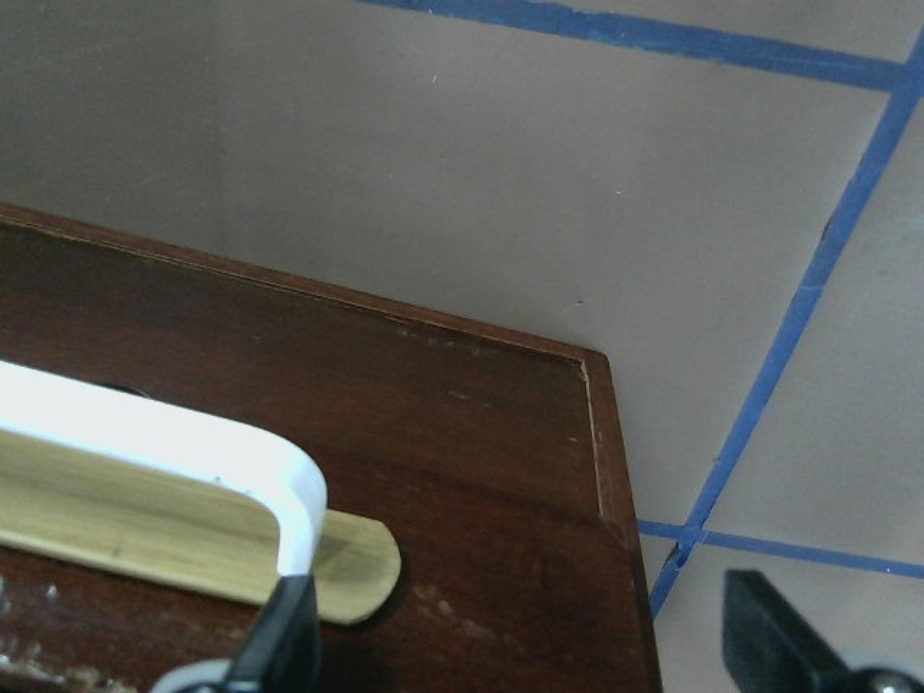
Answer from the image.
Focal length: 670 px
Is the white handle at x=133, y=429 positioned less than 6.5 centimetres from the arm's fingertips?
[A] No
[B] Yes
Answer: [A] No
